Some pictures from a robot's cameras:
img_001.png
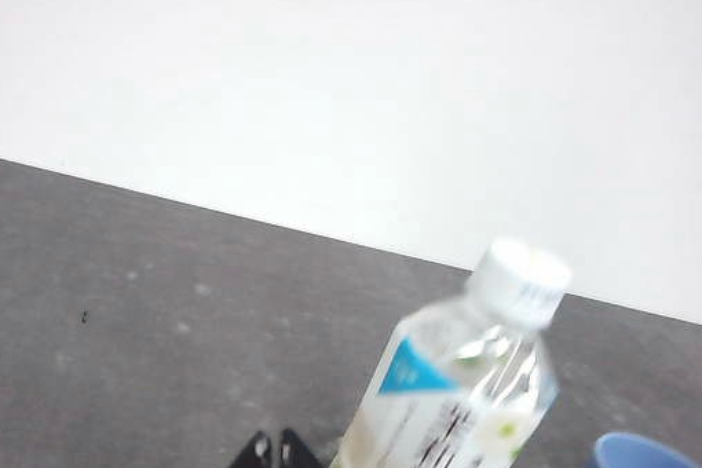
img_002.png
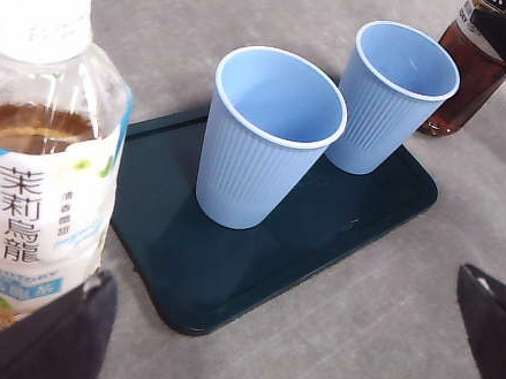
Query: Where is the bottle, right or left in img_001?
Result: Right
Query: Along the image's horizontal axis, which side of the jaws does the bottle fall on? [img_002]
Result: Left
